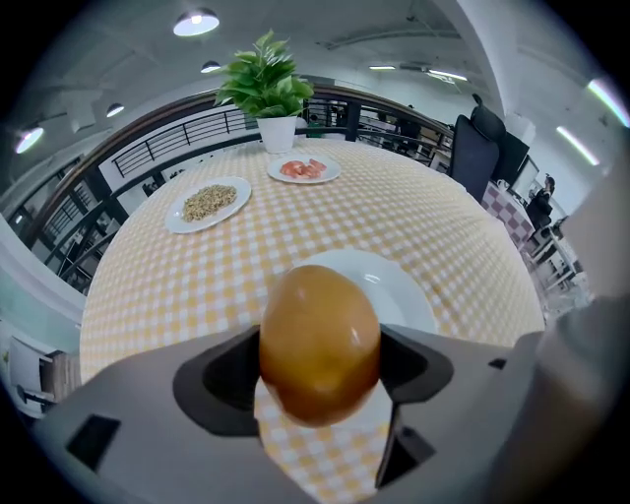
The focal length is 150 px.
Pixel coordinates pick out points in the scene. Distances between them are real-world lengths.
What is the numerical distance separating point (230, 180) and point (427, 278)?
376 millimetres

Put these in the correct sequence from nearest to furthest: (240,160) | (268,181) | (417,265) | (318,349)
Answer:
(318,349)
(417,265)
(268,181)
(240,160)

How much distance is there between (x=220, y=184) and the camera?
255mm

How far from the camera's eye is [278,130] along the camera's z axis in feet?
1.031

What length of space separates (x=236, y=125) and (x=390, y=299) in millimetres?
7028

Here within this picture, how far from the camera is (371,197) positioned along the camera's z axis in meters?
0.259

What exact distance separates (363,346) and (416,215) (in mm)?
264

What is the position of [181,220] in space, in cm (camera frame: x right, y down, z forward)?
(-22.8, -5.6, 19.8)

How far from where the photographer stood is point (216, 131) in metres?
3.897

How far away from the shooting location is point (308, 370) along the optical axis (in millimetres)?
69

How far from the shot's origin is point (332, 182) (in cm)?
28.0

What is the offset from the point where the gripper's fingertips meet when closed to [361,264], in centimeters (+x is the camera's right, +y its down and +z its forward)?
(4.4, -4.1, 5.6)

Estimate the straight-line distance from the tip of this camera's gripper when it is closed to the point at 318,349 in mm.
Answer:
40

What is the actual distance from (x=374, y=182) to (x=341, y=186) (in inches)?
3.50

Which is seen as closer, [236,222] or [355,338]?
[355,338]

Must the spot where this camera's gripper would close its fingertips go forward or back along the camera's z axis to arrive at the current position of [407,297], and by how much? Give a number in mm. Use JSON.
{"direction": "forward", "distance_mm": 34}

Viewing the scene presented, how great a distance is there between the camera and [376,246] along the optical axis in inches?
7.38

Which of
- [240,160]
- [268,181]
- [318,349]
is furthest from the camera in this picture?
[240,160]

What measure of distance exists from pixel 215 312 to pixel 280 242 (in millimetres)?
107

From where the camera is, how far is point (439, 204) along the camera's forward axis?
283mm

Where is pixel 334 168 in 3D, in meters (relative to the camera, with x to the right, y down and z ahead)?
(0.040, -0.193, 0.311)

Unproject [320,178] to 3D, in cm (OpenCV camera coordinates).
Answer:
(0.8, -15.0, 27.9)

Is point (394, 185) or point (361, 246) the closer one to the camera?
point (361, 246)

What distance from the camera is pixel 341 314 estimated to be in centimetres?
7.6

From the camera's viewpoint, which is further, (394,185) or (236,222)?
(394,185)

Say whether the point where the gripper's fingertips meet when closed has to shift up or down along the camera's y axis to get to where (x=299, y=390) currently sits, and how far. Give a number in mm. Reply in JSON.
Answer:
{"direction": "down", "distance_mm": 27}

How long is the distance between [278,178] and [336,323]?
0.284 metres
